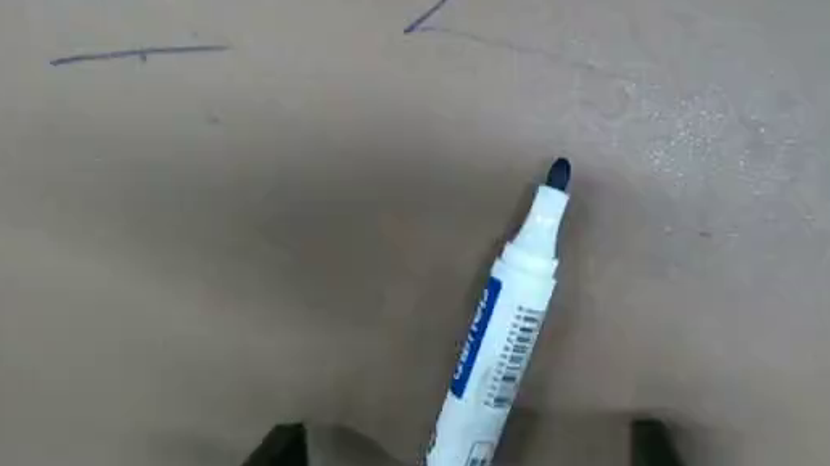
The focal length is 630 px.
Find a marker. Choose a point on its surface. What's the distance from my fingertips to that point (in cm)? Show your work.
Where the fingertips would meet: pixel (474, 432), depth: about 15.6 cm
Marker: pixel (491, 365), depth: about 14.1 cm
Ahead = object depth - fingertip depth = 14.1 - 15.6 = -1.5 cm
Right of the fingertips: about 0.5 cm
Down from the fingertips: about -2.0 cm
Straight-line distance = sqrt(ahead^2 + right^2 + down^2) = sqrt((-1.5)^2 + 0.5^2 + (-2.0)^2) = 2.5 cm
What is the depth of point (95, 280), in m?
0.156
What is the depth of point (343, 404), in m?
0.153
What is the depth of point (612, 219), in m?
0.146
